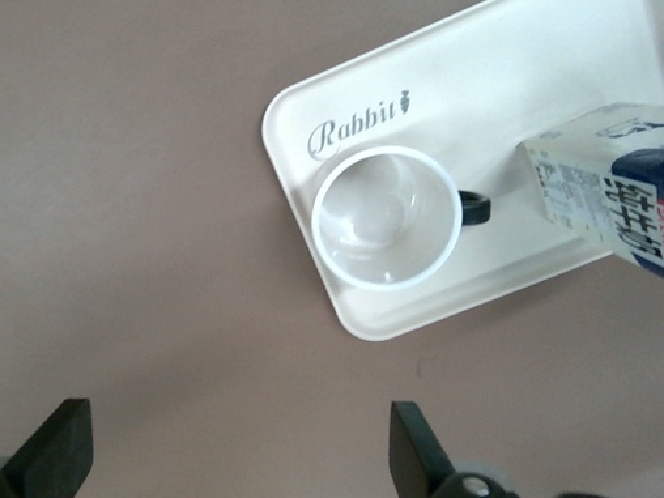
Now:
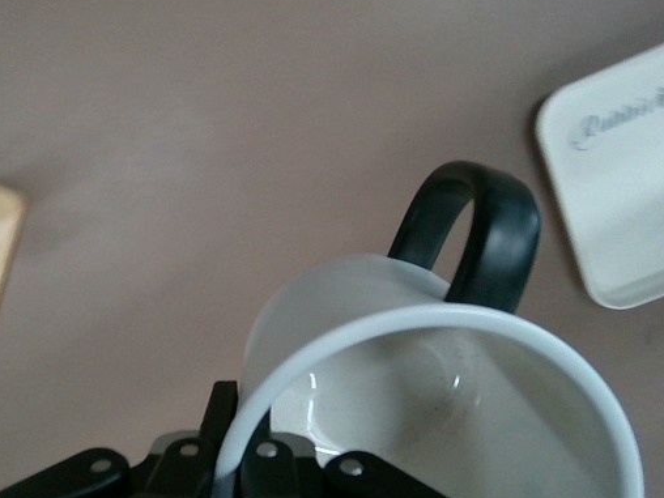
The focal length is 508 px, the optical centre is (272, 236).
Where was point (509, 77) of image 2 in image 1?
[230, 76]
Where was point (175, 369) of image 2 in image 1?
out of view
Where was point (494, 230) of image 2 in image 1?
moved
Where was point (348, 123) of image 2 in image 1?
[54, 128]
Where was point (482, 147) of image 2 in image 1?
[209, 155]
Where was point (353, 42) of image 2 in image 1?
[50, 35]
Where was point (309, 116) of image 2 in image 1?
[10, 120]
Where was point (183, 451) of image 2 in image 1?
on the gripper
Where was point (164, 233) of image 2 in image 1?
out of view
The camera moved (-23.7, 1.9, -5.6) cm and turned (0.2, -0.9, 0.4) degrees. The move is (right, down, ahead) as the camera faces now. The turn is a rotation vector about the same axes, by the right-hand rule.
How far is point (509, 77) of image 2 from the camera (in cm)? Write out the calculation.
In image 1: (230, 76)
Lens distortion: small
With the camera's turn undone = (230, 76) rotated by (-0.2, 0.9, -0.4) degrees = (237, 78)
Disparity in x = 237 - 509 = -272 px
Pixels from centre = 237 - 272 = -35 px
Depth = (focal length · move right - pixels from centre · move ahead) / disparity = (508 · (-23.7) - (-35) · (-5.6)) / (-272) = (-12039.6 - 196) / (-272) = -12235.6 / (-272) = 45.0 cm
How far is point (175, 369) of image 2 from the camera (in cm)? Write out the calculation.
In image 1: out of view, so can't triangulate
Estimated depth ≈ 52.5 cm
